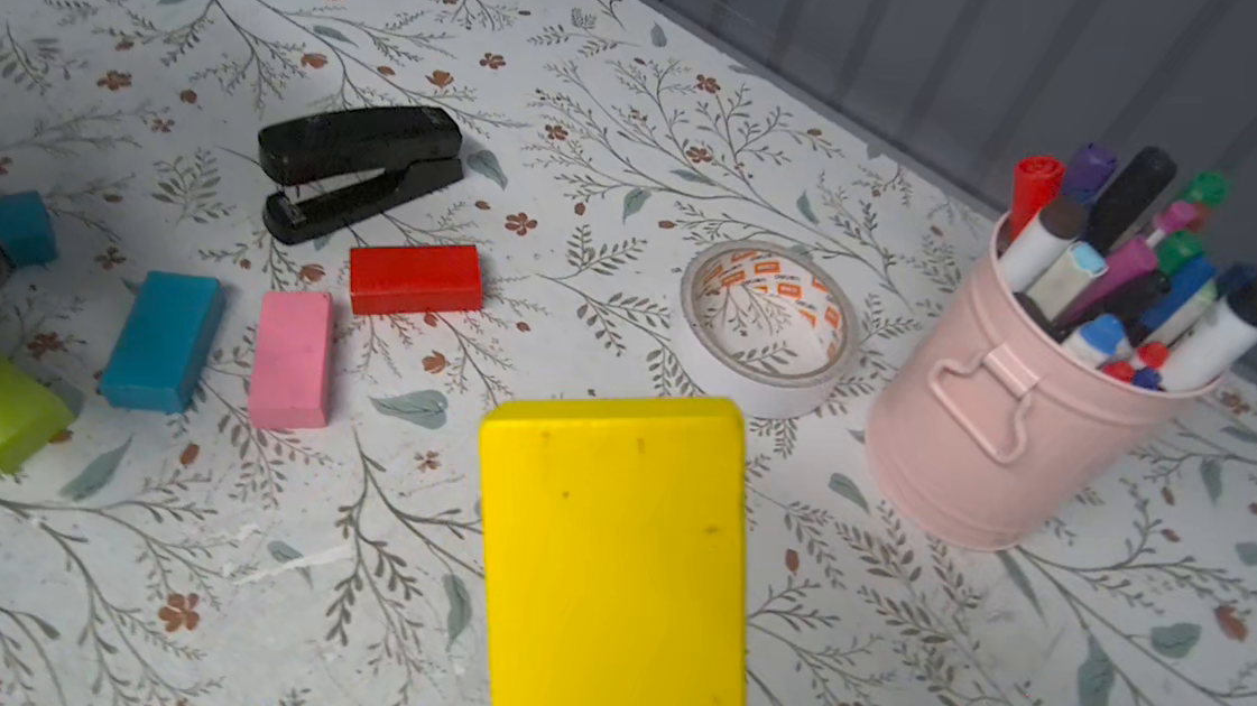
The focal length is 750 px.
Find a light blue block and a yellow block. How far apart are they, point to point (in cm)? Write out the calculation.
Light blue block: at (174, 318), depth ≈ 32.1 cm
Yellow block: at (615, 482), depth ≈ 8.4 cm
Gap in the image plane ≈ 19.6 cm
Depth gap = 32.1 - 8.4 = 23.7 cm
Straight-line distance = √(gap in the image plane² + depth gap²) = √(19.6² + 23.7²) = 30.8 cm
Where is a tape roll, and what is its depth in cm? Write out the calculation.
Position in the image: (765, 309)
Edges: (679, 325), (856, 339)
Size in pixels = √((856 - 679)² + (339 - 325)²) = 178 px
Physical size ≈ 9.2 cm
Distance = focal length × physical size / size in pixels = 750 × 9.2 / 178 = 38.8 cm
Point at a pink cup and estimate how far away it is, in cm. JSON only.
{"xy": [996, 426], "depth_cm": 29.1}
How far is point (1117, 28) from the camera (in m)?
0.432
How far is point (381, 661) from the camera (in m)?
0.274
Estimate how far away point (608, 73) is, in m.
0.507
